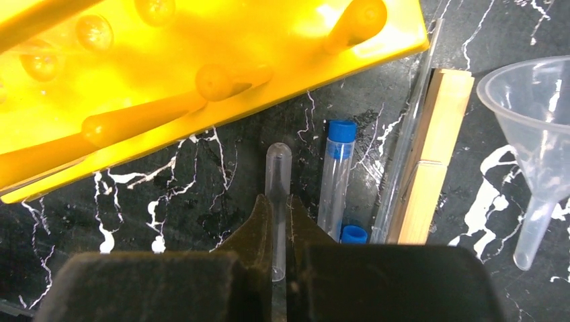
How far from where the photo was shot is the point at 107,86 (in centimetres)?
13.6

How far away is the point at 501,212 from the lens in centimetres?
14.9

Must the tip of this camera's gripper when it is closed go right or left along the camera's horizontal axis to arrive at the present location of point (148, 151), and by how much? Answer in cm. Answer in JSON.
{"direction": "left", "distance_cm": 6.9}

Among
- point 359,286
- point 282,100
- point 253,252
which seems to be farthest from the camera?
point 282,100

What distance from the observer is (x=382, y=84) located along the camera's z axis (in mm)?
135

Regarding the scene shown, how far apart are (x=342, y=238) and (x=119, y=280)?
136mm

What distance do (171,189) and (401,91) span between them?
13.1 cm

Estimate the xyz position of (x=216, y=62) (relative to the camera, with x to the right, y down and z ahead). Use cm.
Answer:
(-3.0, -4.5, 12.7)

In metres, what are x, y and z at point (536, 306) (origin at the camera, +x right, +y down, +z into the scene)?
(0.144, 0.082, 0.165)

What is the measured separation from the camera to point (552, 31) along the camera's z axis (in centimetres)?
12.2

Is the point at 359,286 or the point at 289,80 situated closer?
the point at 359,286

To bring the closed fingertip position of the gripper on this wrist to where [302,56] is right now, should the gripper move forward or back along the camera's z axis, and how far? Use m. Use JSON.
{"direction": "back", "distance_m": 0.027}

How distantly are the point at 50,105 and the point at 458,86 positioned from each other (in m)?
0.187

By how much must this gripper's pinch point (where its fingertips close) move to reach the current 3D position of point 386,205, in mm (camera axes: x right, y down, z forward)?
(54, 3, 1)

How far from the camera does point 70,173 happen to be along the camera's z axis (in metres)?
0.151

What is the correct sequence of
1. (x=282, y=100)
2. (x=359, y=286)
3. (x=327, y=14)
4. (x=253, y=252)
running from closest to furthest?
(x=359, y=286)
(x=253, y=252)
(x=327, y=14)
(x=282, y=100)

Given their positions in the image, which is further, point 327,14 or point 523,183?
point 523,183

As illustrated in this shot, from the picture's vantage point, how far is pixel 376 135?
0.142 metres

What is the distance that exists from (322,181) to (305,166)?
0.040 feet

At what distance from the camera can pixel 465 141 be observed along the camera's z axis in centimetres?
14.0

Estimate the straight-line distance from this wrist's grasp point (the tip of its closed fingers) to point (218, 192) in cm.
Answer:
3.7

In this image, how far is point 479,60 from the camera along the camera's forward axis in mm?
128

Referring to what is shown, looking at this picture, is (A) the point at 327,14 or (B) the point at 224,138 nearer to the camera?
(A) the point at 327,14

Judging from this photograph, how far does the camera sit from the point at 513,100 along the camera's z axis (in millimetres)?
127

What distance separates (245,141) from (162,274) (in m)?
0.121

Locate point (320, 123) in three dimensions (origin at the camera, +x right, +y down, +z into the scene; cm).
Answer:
(1.7, -2.0, 14.4)
